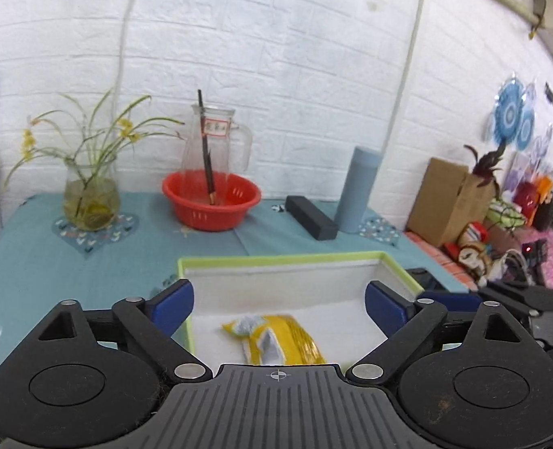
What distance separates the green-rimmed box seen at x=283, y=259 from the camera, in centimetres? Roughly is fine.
35
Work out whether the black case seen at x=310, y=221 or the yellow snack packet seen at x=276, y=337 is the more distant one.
black case
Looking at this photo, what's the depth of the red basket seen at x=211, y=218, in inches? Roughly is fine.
20
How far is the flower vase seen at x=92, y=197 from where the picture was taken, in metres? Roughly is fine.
0.43
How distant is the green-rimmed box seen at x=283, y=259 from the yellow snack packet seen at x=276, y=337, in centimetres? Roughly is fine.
10
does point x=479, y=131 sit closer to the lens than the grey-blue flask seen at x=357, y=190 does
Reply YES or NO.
NO
